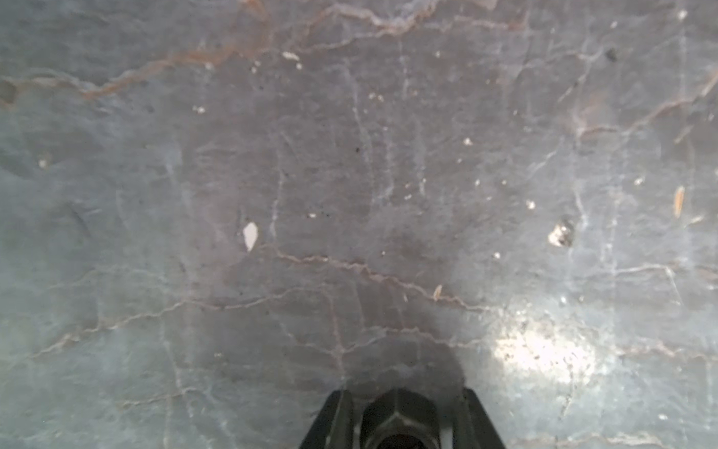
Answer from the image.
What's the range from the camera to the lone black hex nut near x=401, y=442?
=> roughly 4 in
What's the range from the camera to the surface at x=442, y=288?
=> roughly 4 in
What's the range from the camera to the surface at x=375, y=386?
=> roughly 4 in
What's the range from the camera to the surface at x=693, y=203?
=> roughly 3 in
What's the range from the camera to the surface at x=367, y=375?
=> roughly 4 in
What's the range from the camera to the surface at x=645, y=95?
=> roughly 3 in
